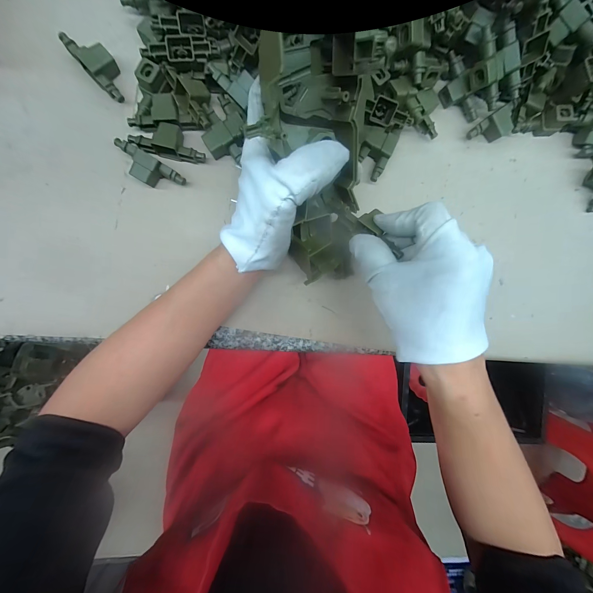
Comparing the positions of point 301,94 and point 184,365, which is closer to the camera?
point 301,94

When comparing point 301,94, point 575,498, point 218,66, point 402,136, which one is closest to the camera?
point 301,94

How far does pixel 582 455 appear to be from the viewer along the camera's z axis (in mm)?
726

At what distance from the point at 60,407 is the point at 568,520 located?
1800 mm

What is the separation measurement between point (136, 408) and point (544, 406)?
1.02m

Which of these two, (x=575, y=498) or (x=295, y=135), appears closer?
(x=295, y=135)

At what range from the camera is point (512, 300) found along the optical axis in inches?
11.58

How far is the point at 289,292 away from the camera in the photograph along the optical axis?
0.884 feet

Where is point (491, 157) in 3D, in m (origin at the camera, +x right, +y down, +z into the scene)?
(0.216, -0.154, 0.289)

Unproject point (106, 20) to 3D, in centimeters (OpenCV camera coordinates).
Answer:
(-17.7, -25.7, 24.3)

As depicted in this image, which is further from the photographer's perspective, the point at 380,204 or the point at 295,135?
the point at 380,204

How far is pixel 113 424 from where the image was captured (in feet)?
0.71

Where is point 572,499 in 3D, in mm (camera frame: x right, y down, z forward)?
(1079, 795, 1020)

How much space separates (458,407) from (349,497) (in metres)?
0.13

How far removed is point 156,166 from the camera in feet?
0.80

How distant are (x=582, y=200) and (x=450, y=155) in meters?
0.17

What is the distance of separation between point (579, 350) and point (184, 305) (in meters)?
0.43

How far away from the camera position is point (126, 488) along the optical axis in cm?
42.0

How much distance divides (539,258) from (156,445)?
2.076 feet

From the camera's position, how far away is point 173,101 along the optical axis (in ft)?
0.79

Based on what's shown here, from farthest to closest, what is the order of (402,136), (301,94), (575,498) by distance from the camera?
(575,498) → (402,136) → (301,94)

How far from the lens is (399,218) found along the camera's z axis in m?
0.19

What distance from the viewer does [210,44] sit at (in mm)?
235
